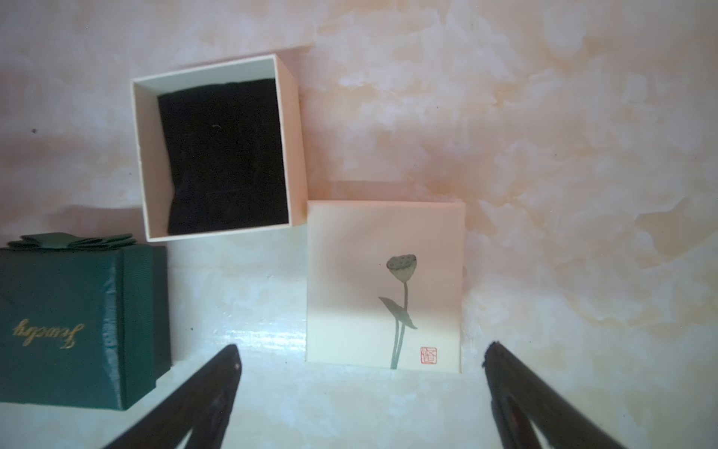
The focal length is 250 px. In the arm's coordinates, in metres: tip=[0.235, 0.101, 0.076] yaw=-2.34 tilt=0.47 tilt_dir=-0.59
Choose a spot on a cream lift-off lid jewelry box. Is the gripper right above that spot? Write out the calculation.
Cream lift-off lid jewelry box: at (146, 156)
Spot straight below the gripper: (368, 316)
Offset right in the picture ≈ -0.131 m
Offset up in the picture ≈ 0.082 m
Picture right, in the arm's axes = (cos(yaw), sin(yaw)) = (cos(-2.34), sin(-2.34)) = (-0.696, -0.718)
Picture up, in the arm's axes = (-sin(yaw), cos(yaw)) = (0.718, -0.696)
Move = offset right · picture right + offset up · picture up = -0.131 · (-0.696, -0.718) + 0.082 · (0.718, -0.696) = (0.150, 0.037) m
New position = tip + move = (0.235, 0.101) + (0.150, 0.037) = (0.385, 0.138) m
Length of the move = √(0.150² + 0.037²) = 0.154 m
Lined up (within 0.02 m)? 0.154 ≥ 0.02, so no
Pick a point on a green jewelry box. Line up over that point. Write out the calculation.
Green jewelry box: at (73, 326)
Spot straight below the gripper: (368, 316)
Offset right in the picture ≈ -0.161 m
Offset up in the picture ≈ -0.007 m
Picture right, in the arm's axes = (cos(yaw), sin(yaw)) = (cos(-2.34), sin(-2.34)) = (-0.696, -0.718)
Picture up, in the arm's axes = (-sin(yaw), cos(yaw)) = (0.718, -0.696)
Move = offset right · picture right + offset up · picture up = -0.161 · (-0.696, -0.718) + (-0.007) · (0.718, -0.696) = (0.107, 0.120) m
New position = tip + move = (0.235, 0.101) + (0.107, 0.120) = (0.342, 0.221) m
Length of the move = √(0.107² + 0.120²) = 0.161 m
Lined up to begin with (within 0.02 m)? 0.161 ≥ 0.02, so no
